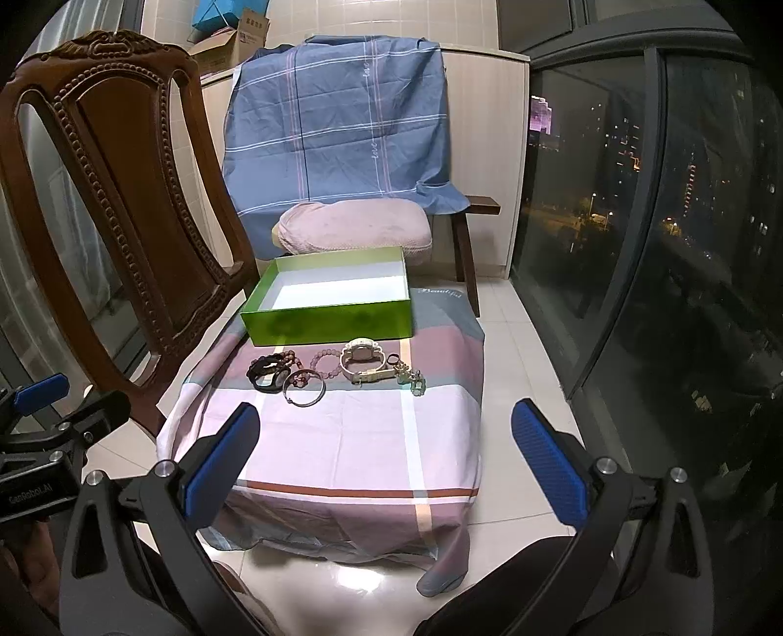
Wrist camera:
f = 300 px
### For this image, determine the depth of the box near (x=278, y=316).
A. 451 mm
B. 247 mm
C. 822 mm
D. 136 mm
A

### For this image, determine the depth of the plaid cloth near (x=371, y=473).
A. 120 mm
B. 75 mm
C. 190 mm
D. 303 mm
D

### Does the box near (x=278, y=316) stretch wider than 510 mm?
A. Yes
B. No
B

